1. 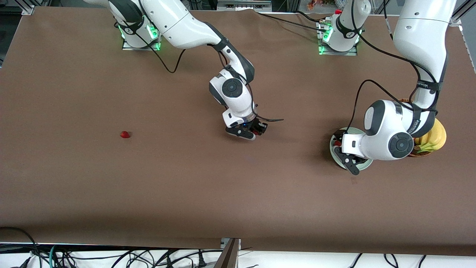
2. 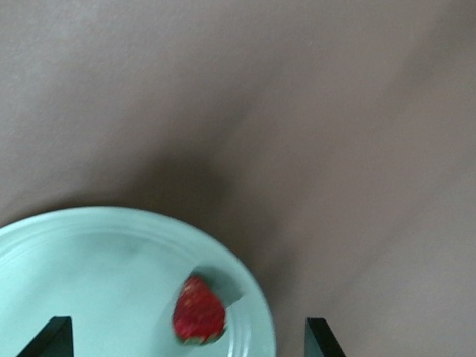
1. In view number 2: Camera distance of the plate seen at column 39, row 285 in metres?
about 0.212 meters
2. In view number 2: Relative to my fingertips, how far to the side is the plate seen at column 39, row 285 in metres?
left 0.084 meters
